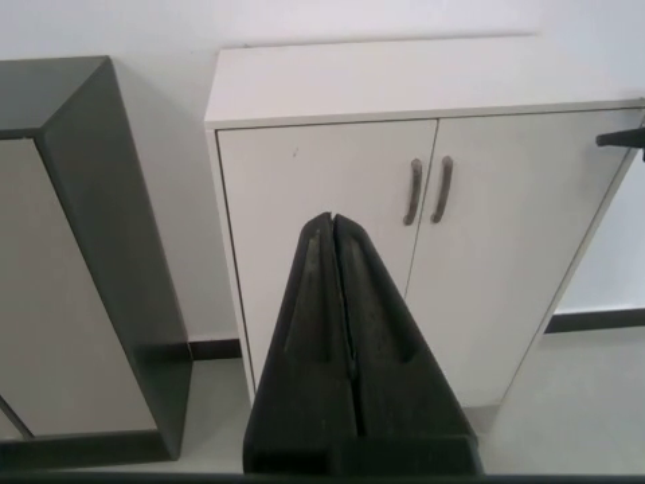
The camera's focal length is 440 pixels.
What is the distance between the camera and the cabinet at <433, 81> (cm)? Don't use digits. sixty-three centimetres
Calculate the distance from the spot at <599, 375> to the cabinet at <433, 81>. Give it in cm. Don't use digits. one hundred six centimetres
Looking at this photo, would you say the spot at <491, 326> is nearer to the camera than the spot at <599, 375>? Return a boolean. true
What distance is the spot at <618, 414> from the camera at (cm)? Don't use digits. one hundred nineteen centimetres
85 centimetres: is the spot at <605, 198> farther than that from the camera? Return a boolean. false
